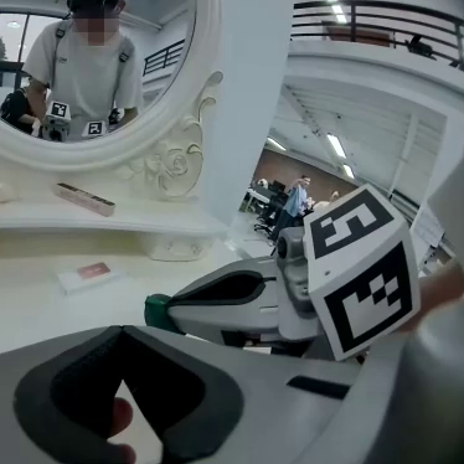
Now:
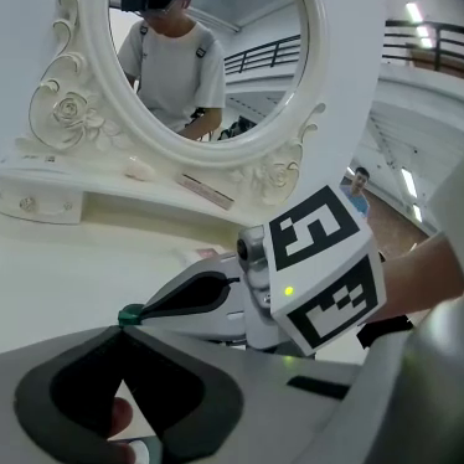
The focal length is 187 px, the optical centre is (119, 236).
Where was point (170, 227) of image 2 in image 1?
[57, 245]
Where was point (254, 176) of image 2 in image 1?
[147, 169]
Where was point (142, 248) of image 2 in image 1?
[11, 281]
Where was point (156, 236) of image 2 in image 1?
[36, 261]
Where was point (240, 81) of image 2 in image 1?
[162, 77]
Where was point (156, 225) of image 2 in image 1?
[40, 246]
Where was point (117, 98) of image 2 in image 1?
out of view
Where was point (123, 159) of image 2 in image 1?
out of view
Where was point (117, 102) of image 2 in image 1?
out of view
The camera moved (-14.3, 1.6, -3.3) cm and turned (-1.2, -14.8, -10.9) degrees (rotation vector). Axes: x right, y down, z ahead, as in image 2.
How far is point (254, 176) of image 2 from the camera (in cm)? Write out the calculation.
Match in image 1: (147, 169)
Lens distortion: too large to triangulate
Depth by eye: about 38.7 cm
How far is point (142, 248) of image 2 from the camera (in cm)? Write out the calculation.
Match in image 1: (11, 281)
Lens distortion: too large to triangulate
Depth by eye: about 33.1 cm
